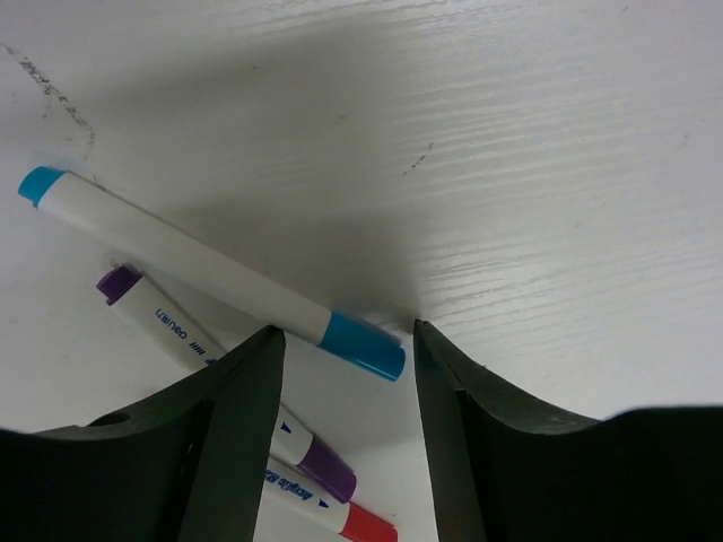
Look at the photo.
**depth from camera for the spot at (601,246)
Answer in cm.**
14.8

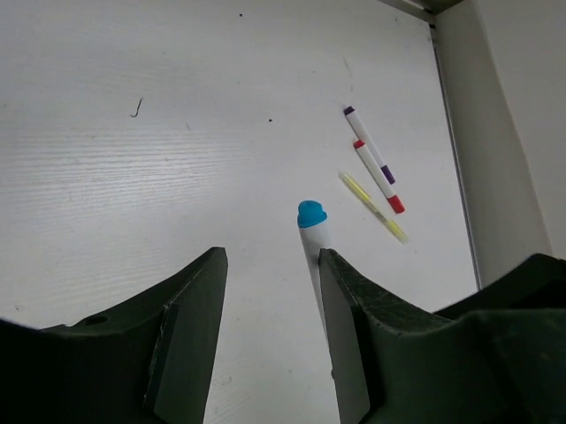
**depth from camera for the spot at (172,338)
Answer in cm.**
8.1

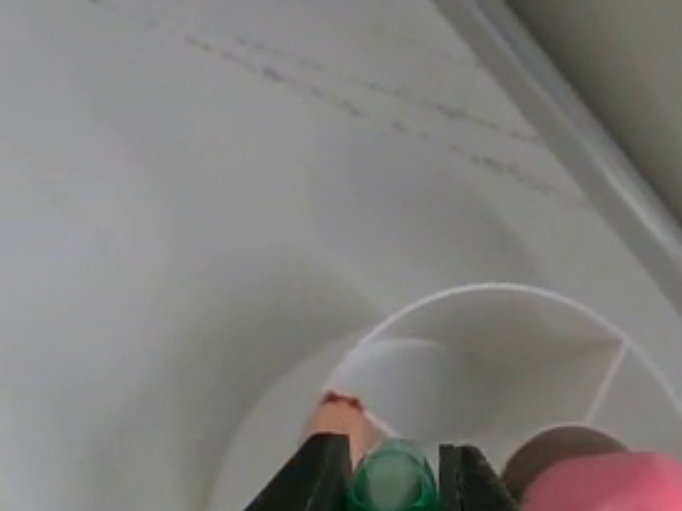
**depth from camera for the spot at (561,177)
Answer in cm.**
42.8

